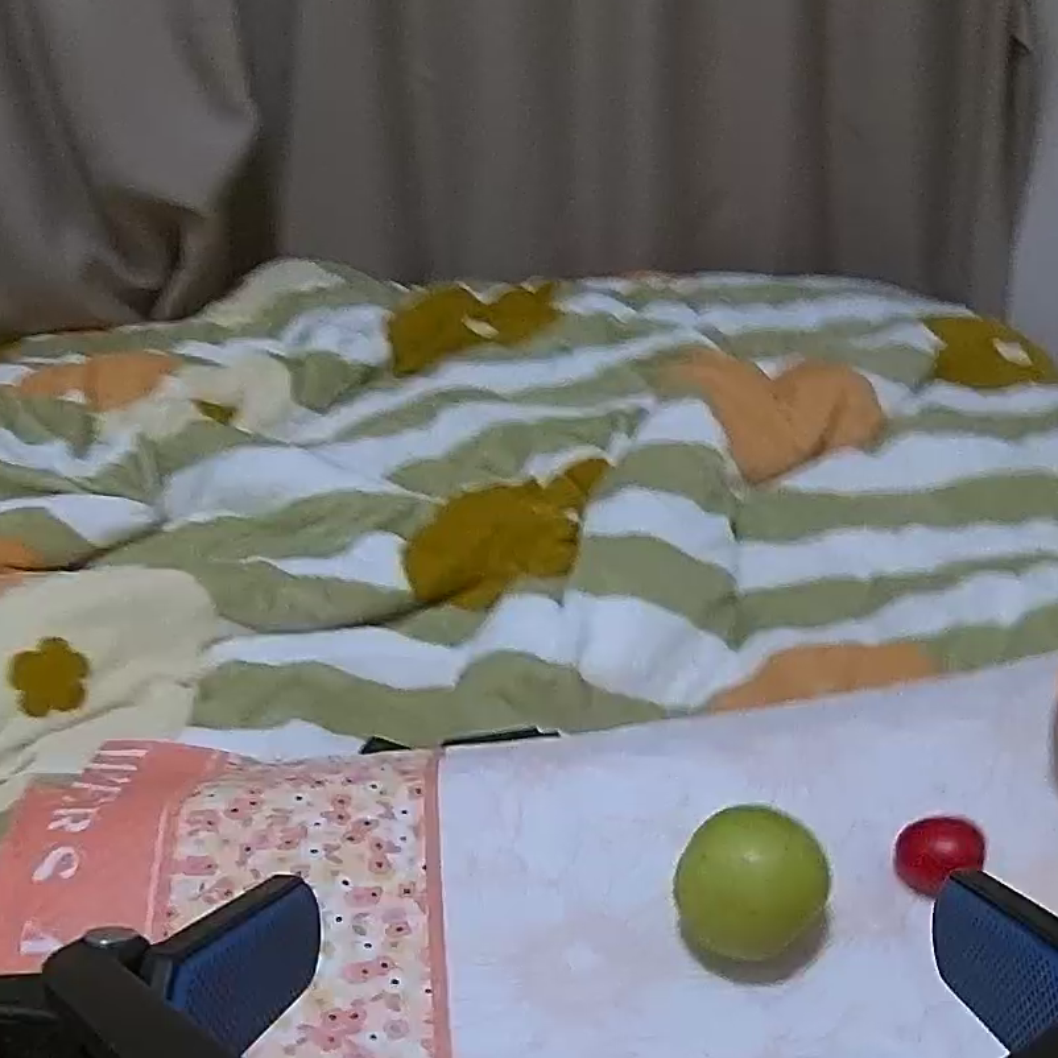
Jaw opening for the green apple?
Answer: 0.052 m
From where this photo was taken, how far away is the cloth-covered counter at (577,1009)?
Answer: 0.323 m
Tell me how far into the scene the green apple sits, measured from the camera.
Answer: 0.316 m
Give me the depth of the flowered striped blanket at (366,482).
Answer: 0.873 m
